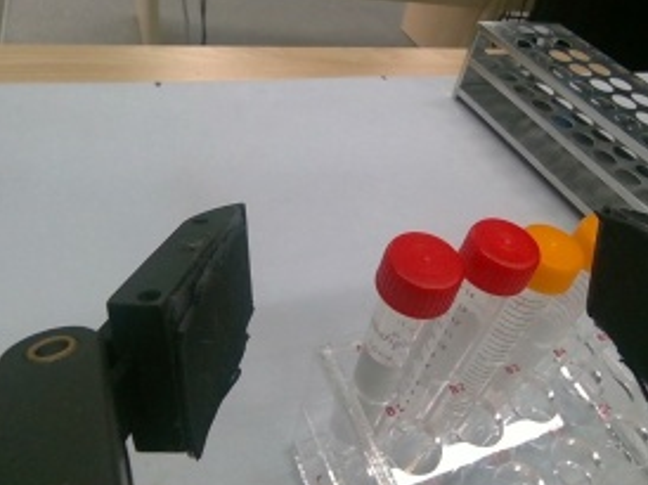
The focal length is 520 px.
[request] The spot occupied by the red cap at (419, 273) is where the orange cap at (561, 261) needs to end up; what move in the camera's left/right, up/down and forward/back directions gets it there?
[reply] 4.4 centimeters left / 0.1 centimeters down / 2.5 centimeters back
[request] Is the width of the red cap at (419, 273) greater than 3 centimeters? Return a boolean.
[reply] False
